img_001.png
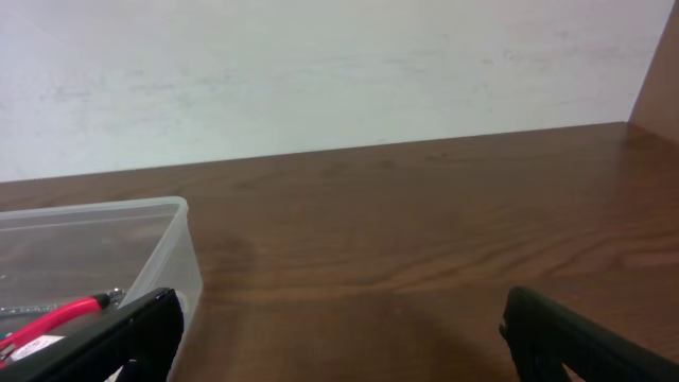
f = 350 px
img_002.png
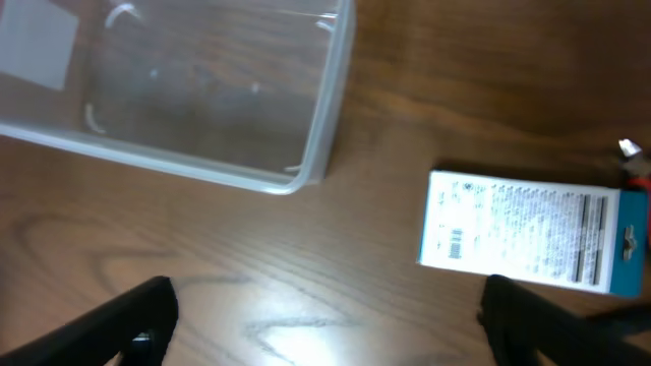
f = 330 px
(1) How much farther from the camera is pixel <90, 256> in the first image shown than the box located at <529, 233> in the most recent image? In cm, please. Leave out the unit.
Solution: 8.9
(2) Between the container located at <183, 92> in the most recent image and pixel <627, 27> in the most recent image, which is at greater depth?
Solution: container located at <183, 92> in the most recent image
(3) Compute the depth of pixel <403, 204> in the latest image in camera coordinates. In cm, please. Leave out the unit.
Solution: 28.9
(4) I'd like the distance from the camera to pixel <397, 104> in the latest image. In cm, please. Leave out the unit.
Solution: 29.5
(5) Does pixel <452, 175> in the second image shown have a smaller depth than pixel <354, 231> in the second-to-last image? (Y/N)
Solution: Y
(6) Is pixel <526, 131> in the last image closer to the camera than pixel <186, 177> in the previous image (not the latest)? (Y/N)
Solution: Y
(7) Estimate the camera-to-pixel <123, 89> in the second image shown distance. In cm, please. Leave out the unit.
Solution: 35.9
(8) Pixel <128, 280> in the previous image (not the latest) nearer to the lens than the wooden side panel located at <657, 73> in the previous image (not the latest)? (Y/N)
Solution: Y
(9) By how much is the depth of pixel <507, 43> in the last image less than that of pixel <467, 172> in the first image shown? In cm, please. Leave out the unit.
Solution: 23.3
